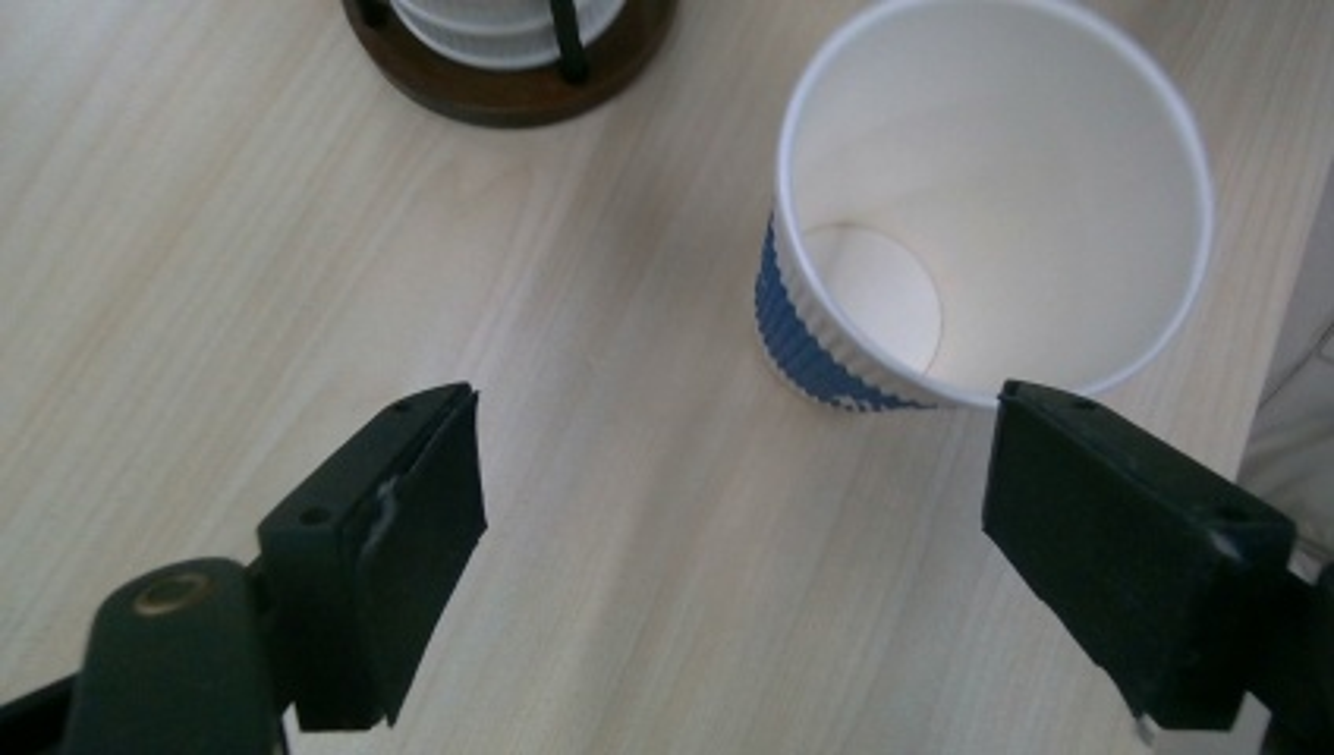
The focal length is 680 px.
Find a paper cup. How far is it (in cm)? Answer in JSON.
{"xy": [983, 259], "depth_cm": 18.7}
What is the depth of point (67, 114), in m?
0.208
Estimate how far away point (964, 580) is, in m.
0.198
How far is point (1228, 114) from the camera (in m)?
0.227
